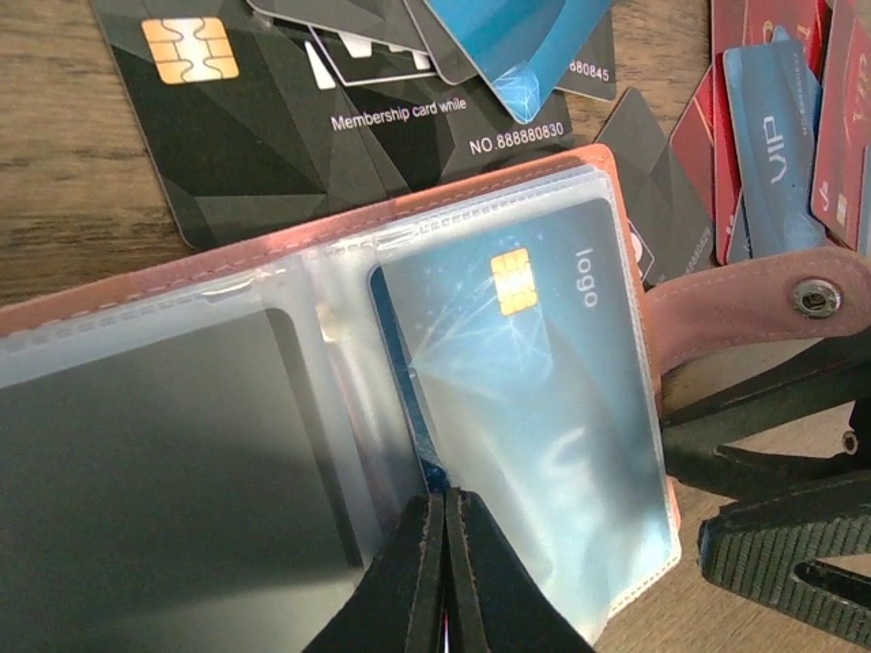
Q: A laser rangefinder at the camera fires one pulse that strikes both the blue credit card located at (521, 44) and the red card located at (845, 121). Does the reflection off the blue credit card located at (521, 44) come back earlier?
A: yes
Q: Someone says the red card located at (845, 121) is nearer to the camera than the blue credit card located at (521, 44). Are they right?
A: no
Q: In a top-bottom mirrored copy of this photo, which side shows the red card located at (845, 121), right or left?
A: right
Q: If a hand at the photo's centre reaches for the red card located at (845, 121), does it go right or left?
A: right
